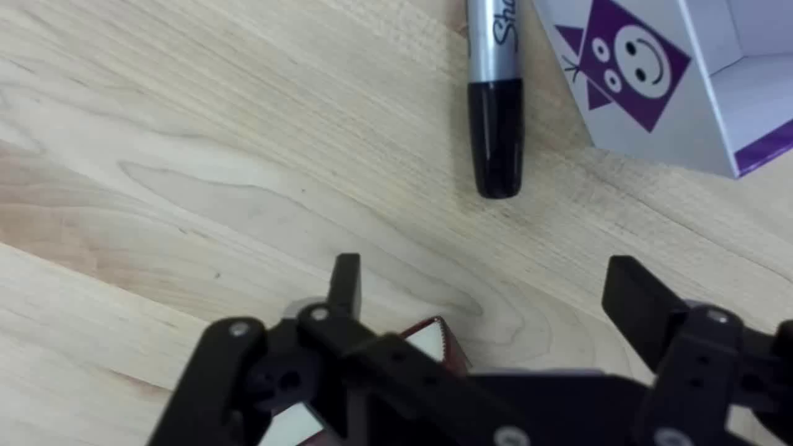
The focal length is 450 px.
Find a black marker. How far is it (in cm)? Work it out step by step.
Position in the image: (494, 45)
Edge pixels: (468, 99), (521, 98)
Size in pixels = √((521 − 468)² + (99 − 98)²) = 53 px
Real size ≈ 2.1 cm
Depth = focal length × real size / size in pixels = 450 × 2.1 / 53 = 17.8 cm
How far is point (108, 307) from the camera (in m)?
0.205
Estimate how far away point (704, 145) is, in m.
0.142
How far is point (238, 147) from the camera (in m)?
0.193
